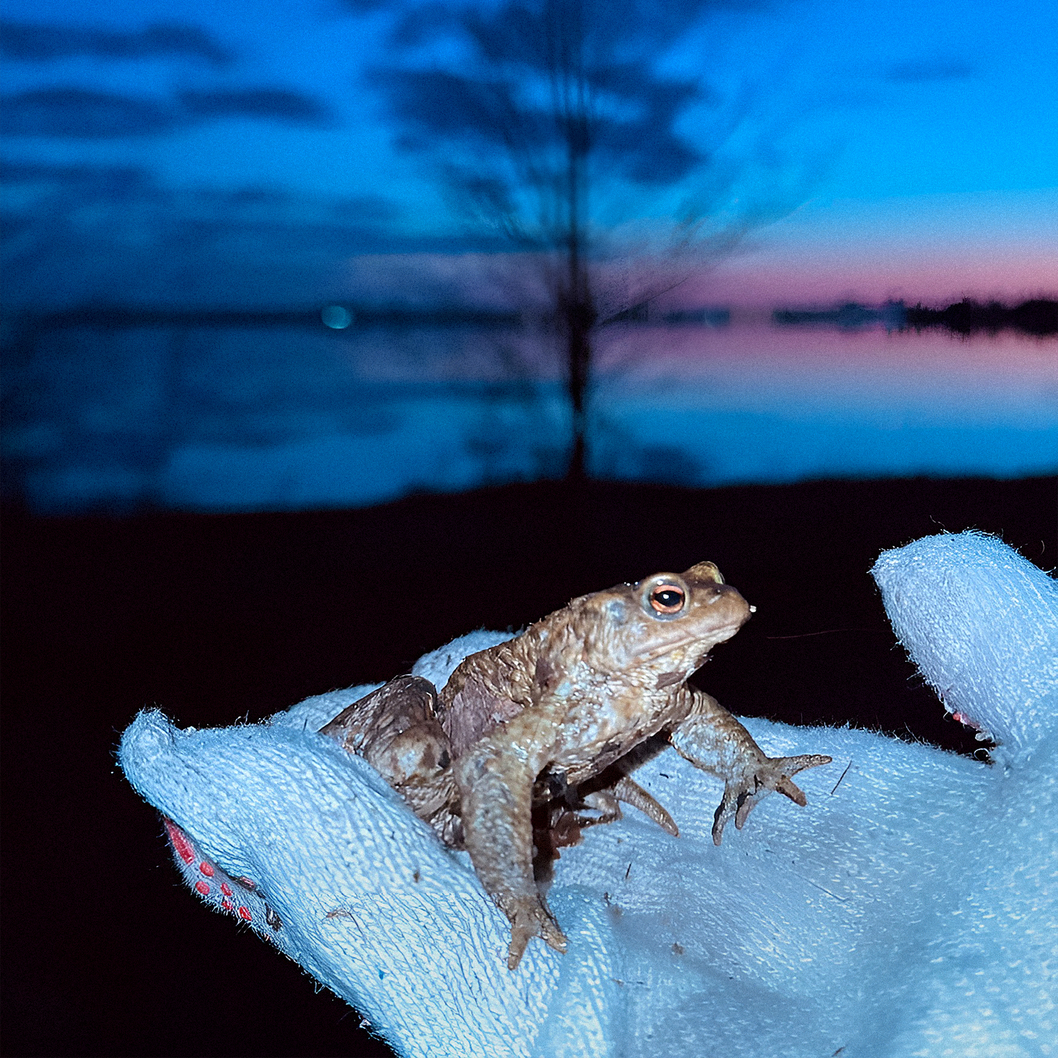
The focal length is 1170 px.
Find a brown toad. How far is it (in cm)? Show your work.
Position in the image: (567, 731)
Opposite edges: (398, 791), (749, 612)
Apparent span = √((749 − 398)² + (791 − 612)²) = 394 px
True span ≈ 5.8 cm
Distance = focal length × true span / apparent span = 1170 × 5.8 / 394 = 17.2 cm
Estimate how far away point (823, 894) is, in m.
0.172
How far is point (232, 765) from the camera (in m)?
0.166
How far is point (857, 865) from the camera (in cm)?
17.3
